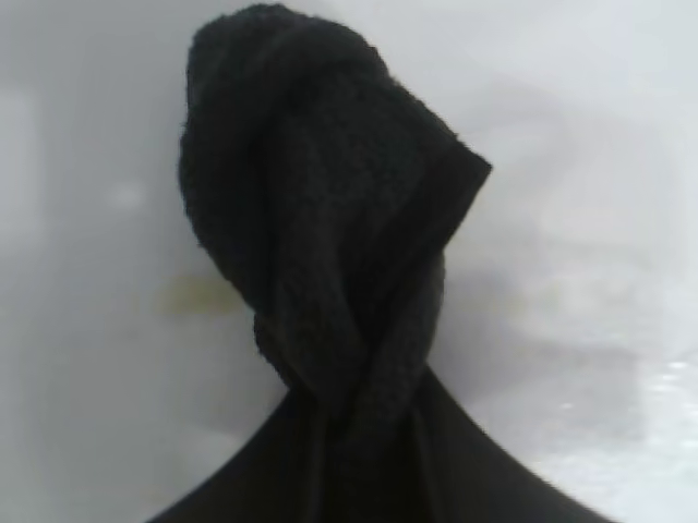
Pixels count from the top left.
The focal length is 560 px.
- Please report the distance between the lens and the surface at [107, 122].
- ~12.9cm
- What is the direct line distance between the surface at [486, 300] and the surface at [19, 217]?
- ~10.9cm
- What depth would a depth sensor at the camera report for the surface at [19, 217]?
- ~13.1cm
